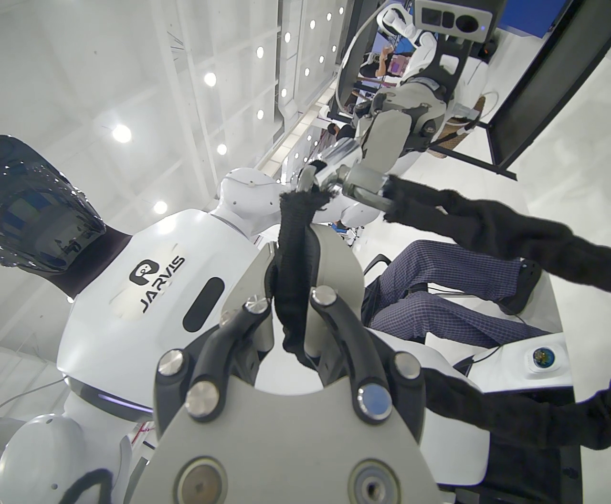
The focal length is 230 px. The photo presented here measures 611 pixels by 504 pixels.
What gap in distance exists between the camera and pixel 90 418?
250mm

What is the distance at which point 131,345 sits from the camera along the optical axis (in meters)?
0.23

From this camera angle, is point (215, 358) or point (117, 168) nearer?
point (215, 358)

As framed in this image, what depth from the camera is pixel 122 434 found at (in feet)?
0.90

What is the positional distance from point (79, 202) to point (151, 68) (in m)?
4.31

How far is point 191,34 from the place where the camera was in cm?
359.2

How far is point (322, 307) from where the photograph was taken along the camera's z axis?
0.08 m

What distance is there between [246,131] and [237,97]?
83.8 centimetres

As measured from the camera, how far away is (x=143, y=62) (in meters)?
3.16

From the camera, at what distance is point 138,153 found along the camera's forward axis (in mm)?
3673

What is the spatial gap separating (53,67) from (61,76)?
0.12 meters

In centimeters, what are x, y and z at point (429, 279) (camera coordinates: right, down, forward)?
(61.7, 15.7, 102.4)

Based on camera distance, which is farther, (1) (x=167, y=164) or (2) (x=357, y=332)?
(1) (x=167, y=164)

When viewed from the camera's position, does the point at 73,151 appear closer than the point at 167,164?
Yes

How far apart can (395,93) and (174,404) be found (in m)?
0.30

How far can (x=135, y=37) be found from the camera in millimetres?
2912

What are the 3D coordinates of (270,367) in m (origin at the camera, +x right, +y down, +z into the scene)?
(-0.030, 0.154, 0.288)

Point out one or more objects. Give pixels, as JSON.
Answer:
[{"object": "cable", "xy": [294, 248]}, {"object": "lock", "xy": [355, 176]}]
